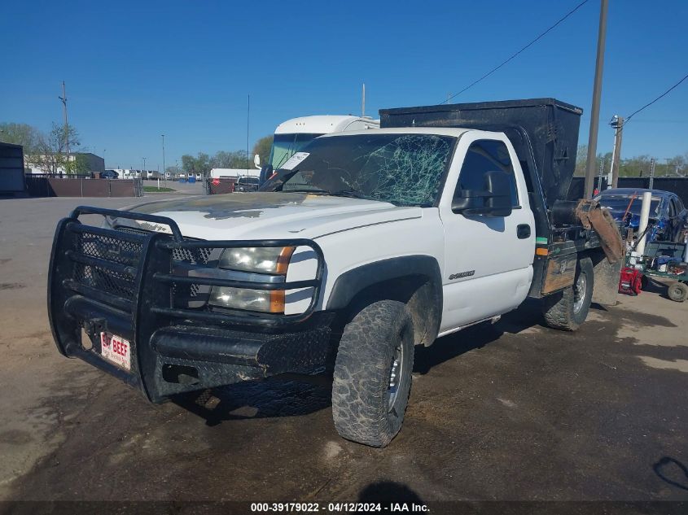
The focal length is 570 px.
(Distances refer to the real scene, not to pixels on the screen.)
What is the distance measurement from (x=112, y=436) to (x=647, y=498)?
3.27m

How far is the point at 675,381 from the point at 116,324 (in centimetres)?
483

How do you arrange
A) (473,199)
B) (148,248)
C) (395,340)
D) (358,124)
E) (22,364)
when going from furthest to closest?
(358,124) → (22,364) → (473,199) → (395,340) → (148,248)

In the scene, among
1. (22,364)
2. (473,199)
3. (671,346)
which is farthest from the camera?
(671,346)

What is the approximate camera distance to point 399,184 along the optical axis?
14.3 ft

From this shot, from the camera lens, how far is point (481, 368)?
17.6ft

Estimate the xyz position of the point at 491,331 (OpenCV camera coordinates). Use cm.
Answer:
(173, 87, 673)

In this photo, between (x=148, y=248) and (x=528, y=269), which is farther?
(x=528, y=269)

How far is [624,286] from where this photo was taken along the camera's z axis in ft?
30.2

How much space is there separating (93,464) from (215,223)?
1.61 m

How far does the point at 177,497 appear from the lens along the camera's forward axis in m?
3.08

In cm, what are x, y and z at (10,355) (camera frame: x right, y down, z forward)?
(-303, 89, 520)

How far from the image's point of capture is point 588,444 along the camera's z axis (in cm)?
387

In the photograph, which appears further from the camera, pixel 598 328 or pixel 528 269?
pixel 598 328

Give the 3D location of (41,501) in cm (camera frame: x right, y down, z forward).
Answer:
(-159, 128, 301)

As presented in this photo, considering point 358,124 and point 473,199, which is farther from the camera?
point 358,124

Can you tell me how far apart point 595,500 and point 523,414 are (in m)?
1.16

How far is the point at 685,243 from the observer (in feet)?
31.0

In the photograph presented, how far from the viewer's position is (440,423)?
411 cm

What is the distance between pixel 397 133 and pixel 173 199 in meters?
1.91

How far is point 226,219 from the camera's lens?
3387mm

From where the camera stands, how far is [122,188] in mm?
41156

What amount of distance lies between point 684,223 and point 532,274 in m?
7.49
